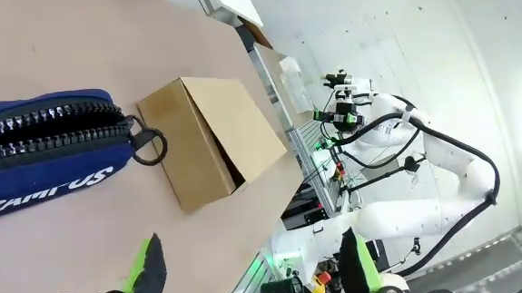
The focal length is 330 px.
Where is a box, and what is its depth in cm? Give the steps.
Position in the image: (222, 141)
Opposite edges: (188, 78), (239, 190)
Span in the image = √((239 − 188)² + (190 − 78)²) = 123 px
Physical span ≈ 18.0 cm
Distance from the camera = focal length × physical span / span in the image = 330 × 18.0 / 123 = 48.3 cm
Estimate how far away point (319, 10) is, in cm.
318.0
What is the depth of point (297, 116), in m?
2.132
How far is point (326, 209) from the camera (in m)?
1.984
